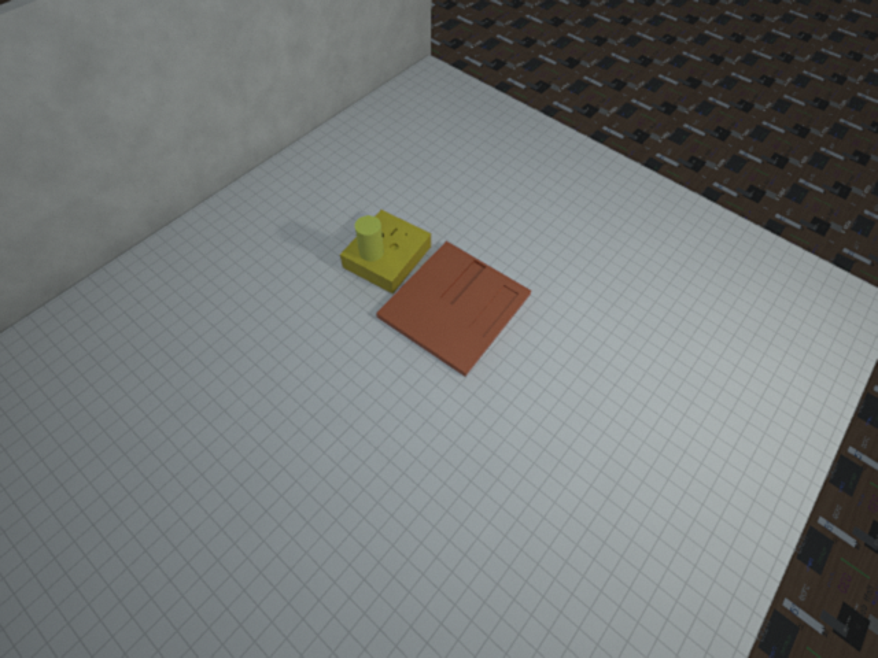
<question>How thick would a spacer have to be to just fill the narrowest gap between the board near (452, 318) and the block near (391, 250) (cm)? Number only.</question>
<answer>0.7</answer>
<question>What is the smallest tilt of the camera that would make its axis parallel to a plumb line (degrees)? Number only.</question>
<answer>31</answer>
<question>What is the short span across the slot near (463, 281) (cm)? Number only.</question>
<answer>2.5</answer>
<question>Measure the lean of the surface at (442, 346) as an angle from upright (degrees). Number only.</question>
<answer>89</answer>
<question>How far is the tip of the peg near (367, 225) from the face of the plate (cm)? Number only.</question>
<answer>6.5</answer>
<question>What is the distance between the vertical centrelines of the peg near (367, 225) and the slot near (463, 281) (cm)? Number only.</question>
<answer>16.1</answer>
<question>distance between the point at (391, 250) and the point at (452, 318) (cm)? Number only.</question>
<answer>15.9</answer>
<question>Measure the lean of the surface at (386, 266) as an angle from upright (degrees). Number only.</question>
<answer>90</answer>
